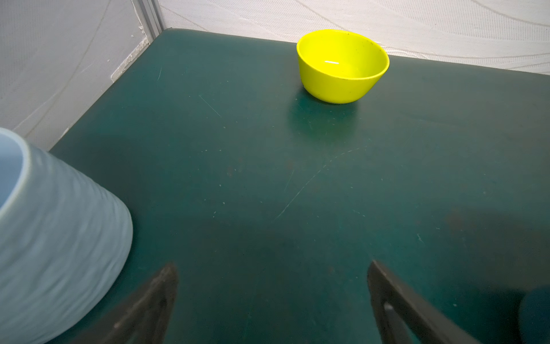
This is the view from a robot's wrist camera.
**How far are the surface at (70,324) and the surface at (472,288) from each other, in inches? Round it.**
Approximately 11 in.

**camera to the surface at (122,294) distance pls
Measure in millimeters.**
Approximately 135 mm.

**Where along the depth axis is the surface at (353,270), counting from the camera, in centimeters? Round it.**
Approximately 15 cm.

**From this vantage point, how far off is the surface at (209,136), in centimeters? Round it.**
Approximately 22 cm.

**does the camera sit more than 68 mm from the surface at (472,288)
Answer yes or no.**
Yes.

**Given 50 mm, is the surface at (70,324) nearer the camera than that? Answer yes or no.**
No.

